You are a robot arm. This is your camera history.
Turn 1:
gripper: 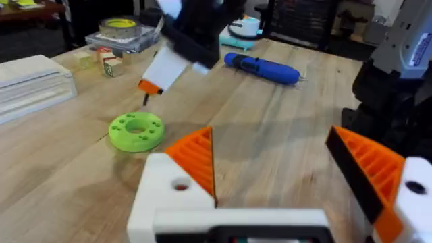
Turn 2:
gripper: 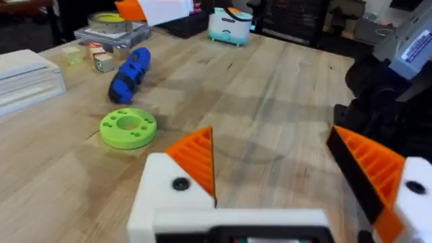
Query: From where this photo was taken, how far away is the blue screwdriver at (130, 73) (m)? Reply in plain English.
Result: About 0.495 m from the camera.
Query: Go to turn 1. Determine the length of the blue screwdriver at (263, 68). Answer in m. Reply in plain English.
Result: Around 0.208 m, longest side.
